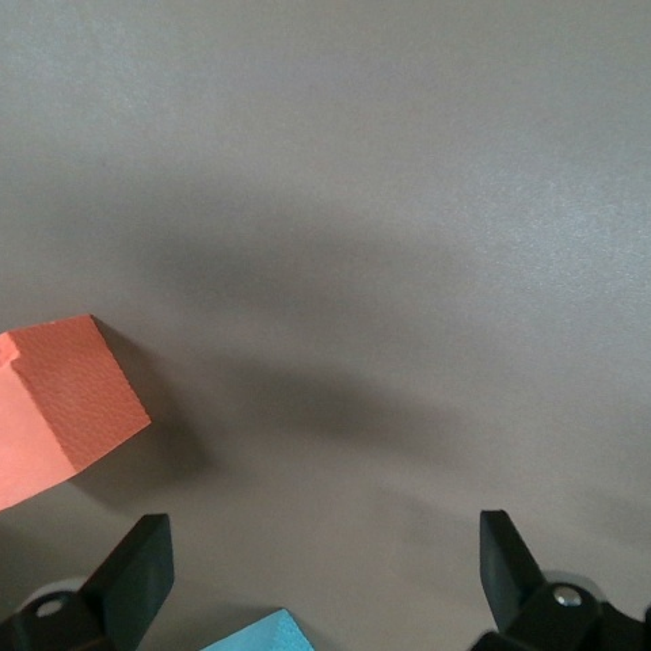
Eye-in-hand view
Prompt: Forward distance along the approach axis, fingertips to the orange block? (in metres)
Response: 0.03 m

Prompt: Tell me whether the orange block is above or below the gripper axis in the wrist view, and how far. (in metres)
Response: up 0.03 m

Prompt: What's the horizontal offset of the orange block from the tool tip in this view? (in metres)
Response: left 0.11 m

